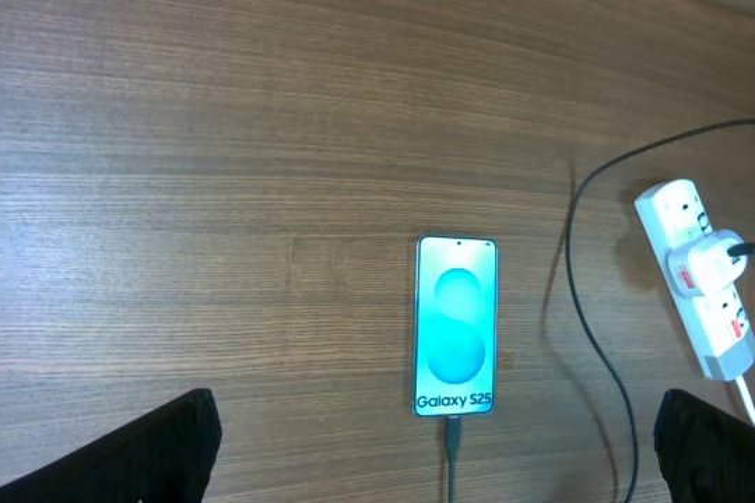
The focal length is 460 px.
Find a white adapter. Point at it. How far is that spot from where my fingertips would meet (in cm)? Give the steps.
Where the fingertips would meet: at (438, 413), depth ≈ 9.5 cm
White adapter: at (701, 271), depth ≈ 40.4 cm
Ahead = object depth − fingertip depth = 40.4 − 9.5 = 30.9 cm
Right of the fingertips ≈ 23.2 cm
Down from the fingertips ≈ -1.7 cm
Total distance = √(ahead² + right² + down²) = √(30.9² + 23.2² + (-1.7)²) = 38.7 cm
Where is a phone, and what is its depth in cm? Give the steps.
Position in the image: (456, 292)
Edge pixels: (453, 413), (457, 237)
Size in pixels = √((457 − 453)² + (413 − 237)²) = 176 px
Physical size ≈ 14.4 cm
Depth = focal length × physical size / size in pixels = 460 × 14.4 / 176 = 37.6 cm
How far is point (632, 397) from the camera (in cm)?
43.7
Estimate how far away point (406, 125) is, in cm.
38.0
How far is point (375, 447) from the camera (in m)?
0.355
